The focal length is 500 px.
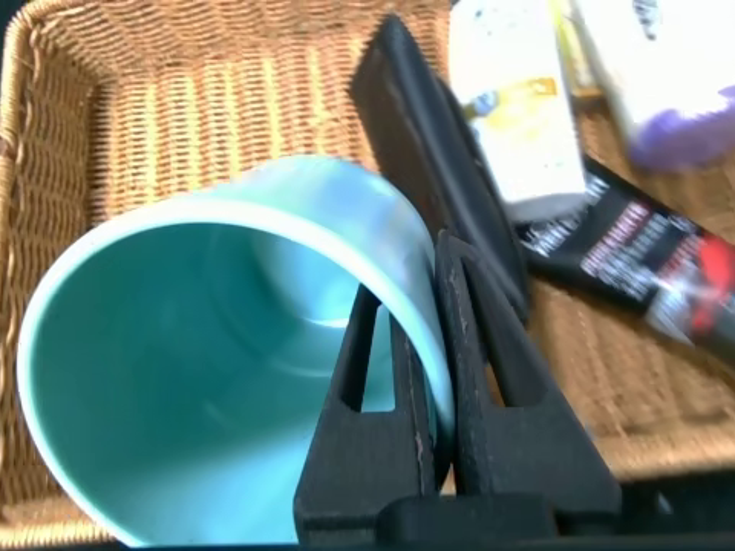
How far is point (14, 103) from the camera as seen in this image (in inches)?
11.13

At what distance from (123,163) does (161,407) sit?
25.8cm

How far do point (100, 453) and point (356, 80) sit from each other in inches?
9.23

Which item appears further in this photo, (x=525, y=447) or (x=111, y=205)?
(x=111, y=205)

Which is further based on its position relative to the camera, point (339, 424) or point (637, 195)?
point (637, 195)

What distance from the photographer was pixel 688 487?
231 mm

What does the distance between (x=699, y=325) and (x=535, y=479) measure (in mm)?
187

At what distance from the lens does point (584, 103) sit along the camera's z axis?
27.6 centimetres

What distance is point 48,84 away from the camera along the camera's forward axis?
30.9cm

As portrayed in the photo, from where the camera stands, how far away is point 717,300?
0.207 metres

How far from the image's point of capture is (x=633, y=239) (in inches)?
9.23

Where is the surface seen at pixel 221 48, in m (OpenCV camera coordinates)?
(-0.100, -0.156, 0.340)

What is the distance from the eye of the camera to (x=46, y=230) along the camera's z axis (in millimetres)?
289

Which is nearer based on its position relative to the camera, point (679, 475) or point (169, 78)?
point (679, 475)

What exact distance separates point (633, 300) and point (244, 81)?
274 millimetres

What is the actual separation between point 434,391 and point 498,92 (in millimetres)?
217

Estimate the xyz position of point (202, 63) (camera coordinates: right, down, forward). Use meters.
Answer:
(-0.114, -0.148, 0.345)

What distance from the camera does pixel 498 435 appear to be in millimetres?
75

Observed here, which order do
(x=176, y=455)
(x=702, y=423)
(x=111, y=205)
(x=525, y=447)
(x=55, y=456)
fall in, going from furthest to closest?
(x=111, y=205)
(x=702, y=423)
(x=176, y=455)
(x=55, y=456)
(x=525, y=447)

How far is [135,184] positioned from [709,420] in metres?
0.353

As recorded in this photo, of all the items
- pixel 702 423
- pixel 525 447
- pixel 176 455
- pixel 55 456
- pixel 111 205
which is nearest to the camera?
pixel 525 447

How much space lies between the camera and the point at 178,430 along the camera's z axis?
0.419ft

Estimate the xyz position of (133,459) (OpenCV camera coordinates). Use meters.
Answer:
(-0.054, 0.043, 0.115)
